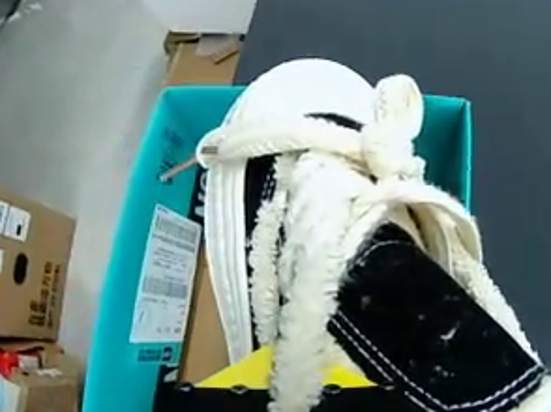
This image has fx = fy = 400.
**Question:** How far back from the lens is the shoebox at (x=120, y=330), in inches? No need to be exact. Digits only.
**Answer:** 10

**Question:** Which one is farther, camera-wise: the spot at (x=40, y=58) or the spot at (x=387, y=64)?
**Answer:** spot at (x=40, y=58)

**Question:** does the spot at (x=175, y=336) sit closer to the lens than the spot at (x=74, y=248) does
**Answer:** Yes

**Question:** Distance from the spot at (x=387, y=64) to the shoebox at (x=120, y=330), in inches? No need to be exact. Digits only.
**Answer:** 15

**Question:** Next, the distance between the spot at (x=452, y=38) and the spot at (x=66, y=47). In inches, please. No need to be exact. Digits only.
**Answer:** 83

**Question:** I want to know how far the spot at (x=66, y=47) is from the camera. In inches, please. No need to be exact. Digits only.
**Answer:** 73

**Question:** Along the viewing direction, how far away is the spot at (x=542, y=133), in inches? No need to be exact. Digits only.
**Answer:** 13

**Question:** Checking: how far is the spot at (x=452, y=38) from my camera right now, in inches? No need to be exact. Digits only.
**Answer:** 16

